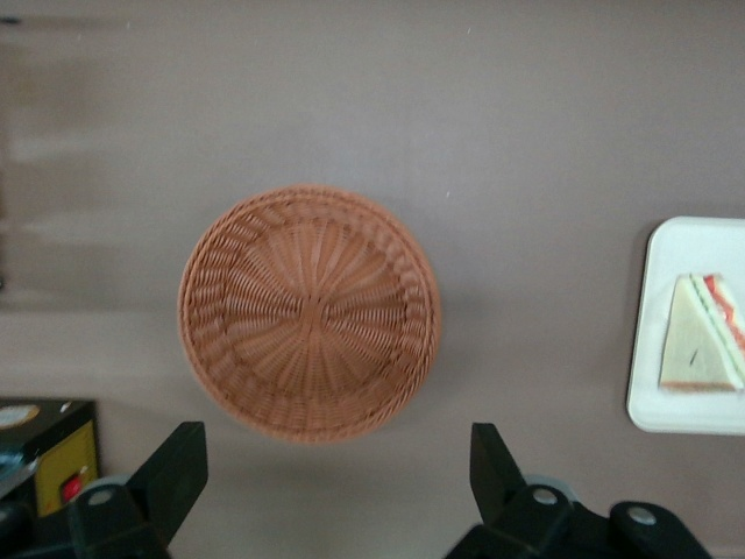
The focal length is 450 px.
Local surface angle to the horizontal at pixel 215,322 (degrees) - 53°
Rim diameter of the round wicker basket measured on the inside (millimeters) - 274 mm
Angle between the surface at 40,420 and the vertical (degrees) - 1°
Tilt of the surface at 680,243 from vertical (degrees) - 89°
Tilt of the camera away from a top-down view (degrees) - 8°
